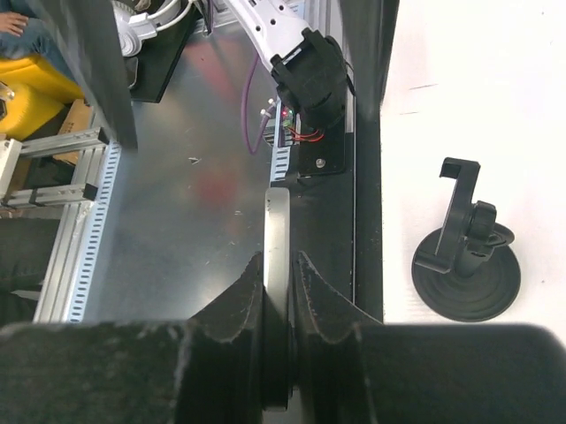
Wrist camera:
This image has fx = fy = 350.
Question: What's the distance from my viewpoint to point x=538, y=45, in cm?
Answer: 44.7 centimeters

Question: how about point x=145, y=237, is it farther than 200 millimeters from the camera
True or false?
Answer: True

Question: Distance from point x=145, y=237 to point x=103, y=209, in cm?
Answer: 12.9 centimeters

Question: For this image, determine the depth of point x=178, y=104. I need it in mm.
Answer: 659 millimeters

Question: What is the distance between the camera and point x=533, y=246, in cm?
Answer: 38.0 centimeters

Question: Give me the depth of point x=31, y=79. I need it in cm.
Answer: 188.3 centimeters

